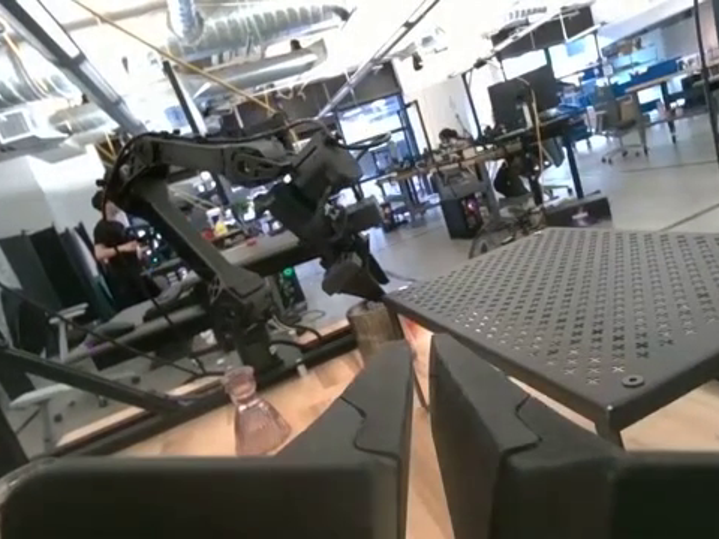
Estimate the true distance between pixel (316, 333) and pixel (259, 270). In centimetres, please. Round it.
44 cm
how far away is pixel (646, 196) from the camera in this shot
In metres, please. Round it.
4.13 m
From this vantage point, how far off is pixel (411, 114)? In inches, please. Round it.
228 in
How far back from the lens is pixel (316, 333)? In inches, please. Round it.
34 in
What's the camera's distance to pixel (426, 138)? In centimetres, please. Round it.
572 cm
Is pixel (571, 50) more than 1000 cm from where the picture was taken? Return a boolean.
false
